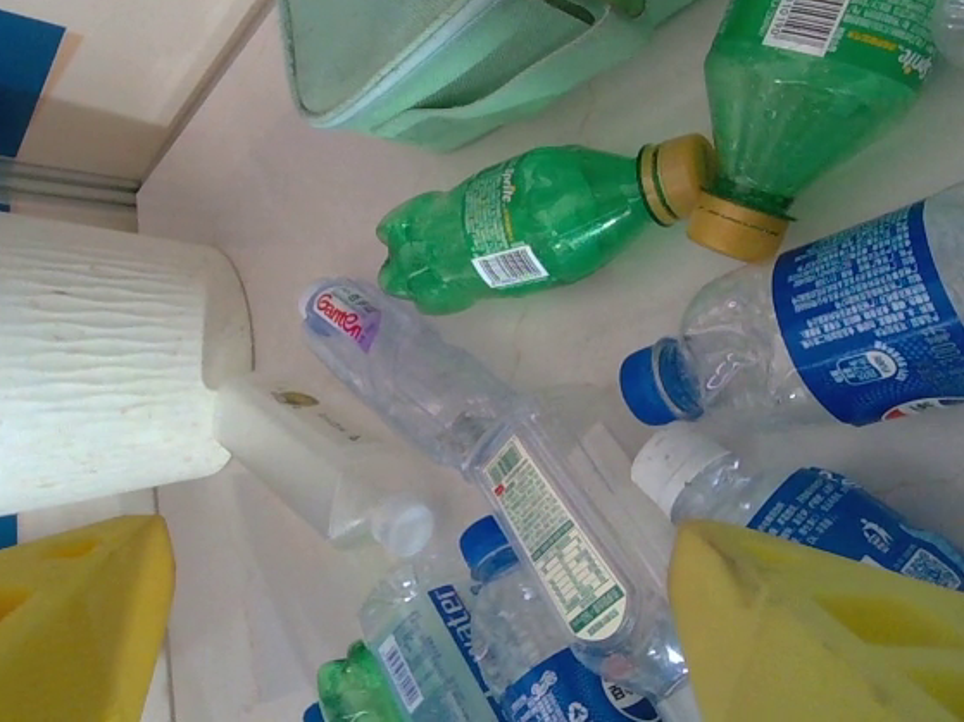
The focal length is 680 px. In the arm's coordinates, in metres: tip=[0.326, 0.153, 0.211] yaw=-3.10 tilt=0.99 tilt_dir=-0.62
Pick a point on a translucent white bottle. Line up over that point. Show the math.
Translucent white bottle: at (847, 329)
Where the gripper would land: (888, 443)
Gap right in the image ≈ 0.007 m (measured in the arm's xy plane; from this camera angle, the point appears left of the landing spot)
Gap up in the image ≈ 0.035 m
Image right, in the arm's axes = (cos(yaw), sin(yaw)) = (cos(-3.10), sin(-3.10)) = (-0.999, -0.042)
Image up, in the arm's axes = (-sin(yaw), cos(yaw)) = (0.042, -0.999)
Move = gap right × image right + gap up × image up = 0.007 × (-0.999, -0.042) + 0.035 × (0.042, -0.999) = (-0.006, -0.035) m
Goal = tip + move = (0.326, 0.153) + (-0.006, -0.035) = (0.320, 0.118) m
Distance to move = √((-0.006)² + (-0.035)²) = 0.036 m
Already lined up (within 0.02 m)? 0.036 ≥ 0.02, so no
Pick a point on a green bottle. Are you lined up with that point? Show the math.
Green bottle: at (820, 59)
Where the gripper would land: (888, 443)
Gap right in the image ≈ 0.005 m (measured in the arm's xy plane; from this camera angle, the point appears left of the landing spot)
Gap up in the image ≈ 0.111 m
Image right, in the arm's axes = (cos(yaw), sin(yaw)) = (cos(-3.10), sin(-3.10)) = (-0.999, -0.042)
Image up, in the arm's axes = (-sin(yaw), cos(yaw)) = (0.042, -0.999)
Move = gap right × image right + gap up × image up = 0.005 × (-0.999, -0.042) + 0.111 × (0.042, -0.999) = (0.000, -0.111) m
Goal = tip + move = (0.326, 0.153) + (0.000, -0.111) = (0.326, 0.042) m
Distance to move = √(0.000² + (-0.111)²) = 0.111 m
Lined up (within 0.02 m)? 0.111 ≥ 0.02, so no
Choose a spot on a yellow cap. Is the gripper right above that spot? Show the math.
Yellow cap: at (732, 230)
Where the gripper would land: (888, 443)
Gap right in the image ≈ -0.029 m
Gap up in the image ≈ 0.069 m
Image right, in the arm's axes = (cos(yaw), sin(yaw)) = (cos(-3.10), sin(-3.10)) = (-0.999, -0.042)
Image up, in the arm's axes = (-sin(yaw), cos(yaw)) = (0.042, -0.999)
Move = gap right × image right + gap up × image up = -0.029 × (-0.999, -0.042) + 0.069 × (0.042, -0.999) = (0.032, -0.068) m
Goal = tip + move = (0.326, 0.153) + (0.032, -0.068) = (0.358, 0.085) m
Distance to move = √(0.032² + (-0.068)²) = 0.075 m
Lined up (within 0.02 m)? 0.075 ≥ 0.02, so no
